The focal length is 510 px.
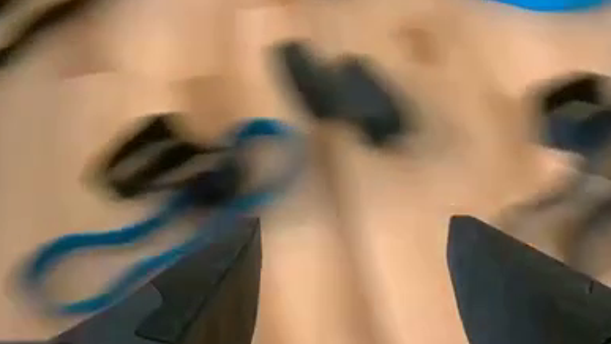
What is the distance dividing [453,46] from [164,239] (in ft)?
0.66

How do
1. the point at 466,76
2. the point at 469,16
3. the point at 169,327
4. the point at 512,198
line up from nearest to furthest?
the point at 169,327 → the point at 512,198 → the point at 466,76 → the point at 469,16

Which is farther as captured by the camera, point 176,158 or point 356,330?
point 176,158

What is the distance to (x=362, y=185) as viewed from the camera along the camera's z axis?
0.883 feet

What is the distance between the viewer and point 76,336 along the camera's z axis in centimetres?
5.9

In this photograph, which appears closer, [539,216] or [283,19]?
[539,216]

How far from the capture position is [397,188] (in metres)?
0.27

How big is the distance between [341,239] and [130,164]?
120mm

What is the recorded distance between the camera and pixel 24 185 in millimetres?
285

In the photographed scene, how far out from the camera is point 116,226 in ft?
0.88

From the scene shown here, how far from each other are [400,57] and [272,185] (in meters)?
0.11

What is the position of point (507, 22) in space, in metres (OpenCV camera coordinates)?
(0.127, -0.093, 0.314)

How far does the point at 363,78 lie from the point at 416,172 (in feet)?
0.19

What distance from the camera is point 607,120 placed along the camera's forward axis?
245 mm

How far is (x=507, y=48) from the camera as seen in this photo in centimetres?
30.4

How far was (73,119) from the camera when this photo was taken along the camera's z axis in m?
0.30

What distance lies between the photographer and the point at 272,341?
0.772 feet

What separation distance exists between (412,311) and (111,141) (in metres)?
0.19

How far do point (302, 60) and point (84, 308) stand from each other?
0.567 feet

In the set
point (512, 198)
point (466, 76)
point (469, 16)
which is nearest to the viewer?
point (512, 198)

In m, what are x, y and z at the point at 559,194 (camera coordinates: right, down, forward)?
(0.121, 0.011, 0.241)

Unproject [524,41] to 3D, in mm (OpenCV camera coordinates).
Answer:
(134, -79, 305)

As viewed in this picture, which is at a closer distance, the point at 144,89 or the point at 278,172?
the point at 278,172
